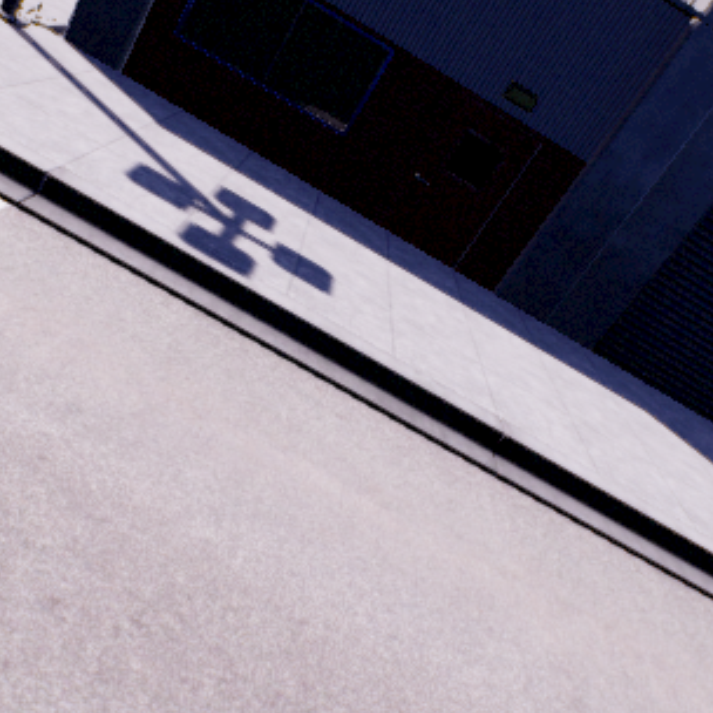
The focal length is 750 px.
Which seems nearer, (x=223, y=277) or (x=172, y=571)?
(x=172, y=571)

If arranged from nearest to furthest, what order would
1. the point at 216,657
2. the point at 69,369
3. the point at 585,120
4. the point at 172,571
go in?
the point at 216,657
the point at 172,571
the point at 69,369
the point at 585,120

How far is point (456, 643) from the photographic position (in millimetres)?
4922

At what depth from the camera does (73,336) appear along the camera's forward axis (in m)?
5.20

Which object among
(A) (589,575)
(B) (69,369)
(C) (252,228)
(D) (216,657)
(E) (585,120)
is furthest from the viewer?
(E) (585,120)

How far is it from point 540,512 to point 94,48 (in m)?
9.21

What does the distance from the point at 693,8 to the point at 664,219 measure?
3115mm

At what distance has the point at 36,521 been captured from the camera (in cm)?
372

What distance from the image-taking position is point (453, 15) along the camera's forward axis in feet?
36.0

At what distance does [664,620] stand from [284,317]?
166 inches

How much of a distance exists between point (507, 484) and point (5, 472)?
189 inches

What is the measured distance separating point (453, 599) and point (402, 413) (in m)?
2.15

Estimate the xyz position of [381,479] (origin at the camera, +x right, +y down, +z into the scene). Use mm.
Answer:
(164, 953, 6055)

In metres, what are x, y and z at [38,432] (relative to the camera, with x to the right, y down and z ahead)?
(-1.85, 0.43, 4.23)

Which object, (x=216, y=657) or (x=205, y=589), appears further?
(x=205, y=589)

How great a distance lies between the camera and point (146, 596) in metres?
3.76

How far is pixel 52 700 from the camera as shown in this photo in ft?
10.0

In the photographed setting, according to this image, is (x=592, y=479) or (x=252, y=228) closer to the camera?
(x=592, y=479)

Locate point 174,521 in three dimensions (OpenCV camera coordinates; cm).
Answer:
(-106, 94, 431)

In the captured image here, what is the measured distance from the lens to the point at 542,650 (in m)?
5.42

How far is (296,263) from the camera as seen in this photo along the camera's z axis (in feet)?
27.3

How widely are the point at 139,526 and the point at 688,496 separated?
7.23 meters

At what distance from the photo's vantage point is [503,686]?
15.9 feet
